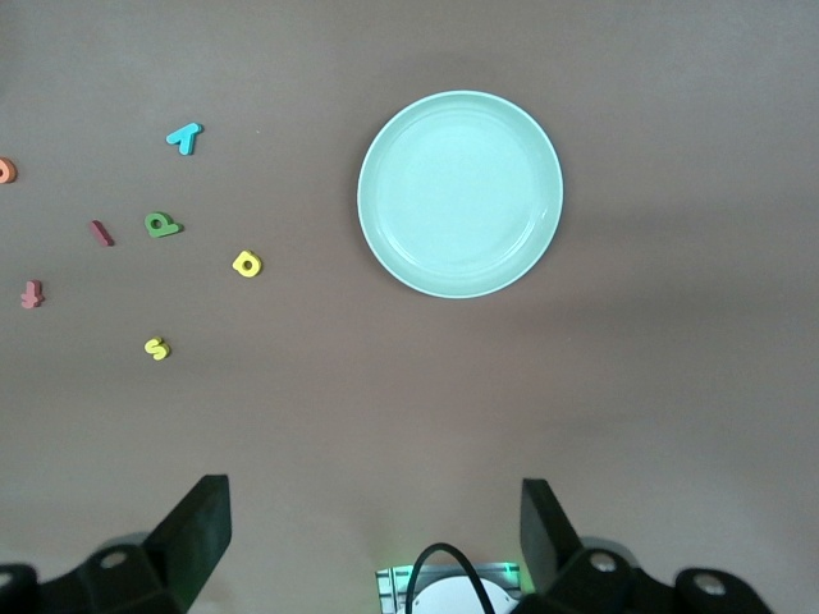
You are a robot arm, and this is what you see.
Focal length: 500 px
finger-to-blue plate @ column 462, row 182 gap: 15.0 inches
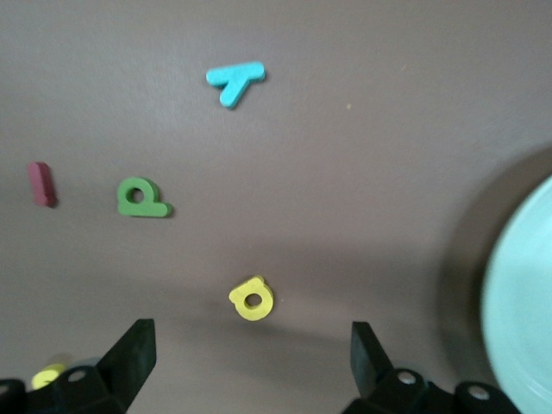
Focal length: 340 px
finger-to-blue plate @ column 516, row 299 gap: 6.3 inches
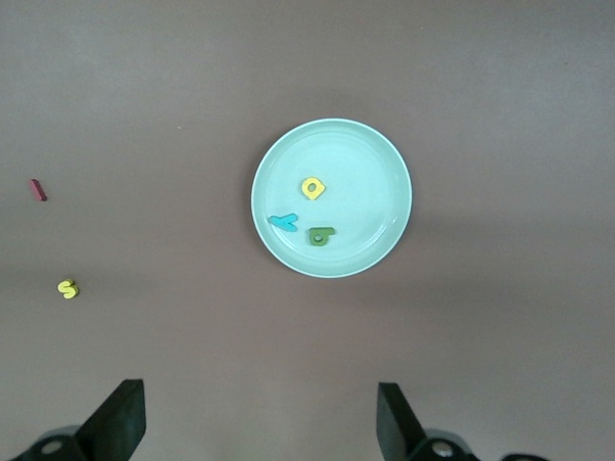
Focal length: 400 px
finger-to-blue plate @ column 332, row 193 gap: 14.6 inches
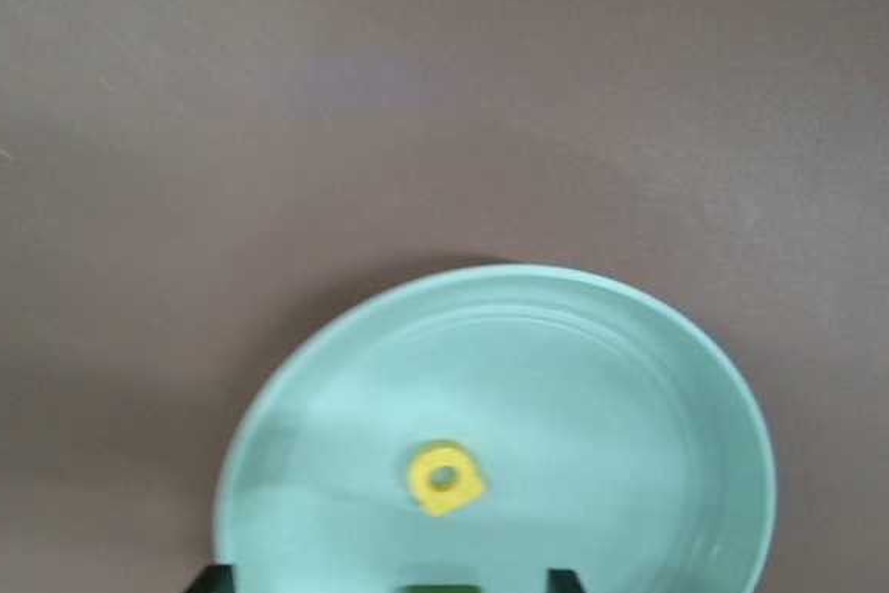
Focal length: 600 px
finger-to-green plate @ column 612, row 430 gap: 4.1 inches
